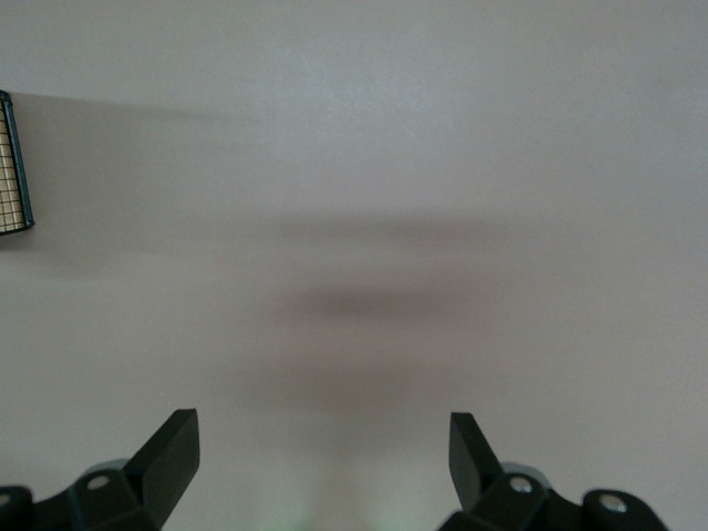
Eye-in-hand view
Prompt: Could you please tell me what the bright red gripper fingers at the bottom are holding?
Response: The gripper fingers are actually black, and they don't appear to be holding anything.

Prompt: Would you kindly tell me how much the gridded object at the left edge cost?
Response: I'm sorry, but I can't tell its price from a photo.

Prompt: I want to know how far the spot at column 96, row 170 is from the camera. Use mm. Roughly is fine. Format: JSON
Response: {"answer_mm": 504}

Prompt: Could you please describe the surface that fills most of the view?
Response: It is a plain, smooth, pale grey surface with some soft shadows on it.

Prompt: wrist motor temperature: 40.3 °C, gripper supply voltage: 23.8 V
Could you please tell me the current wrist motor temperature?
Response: The wrist motor temperature is 40.3 °C.

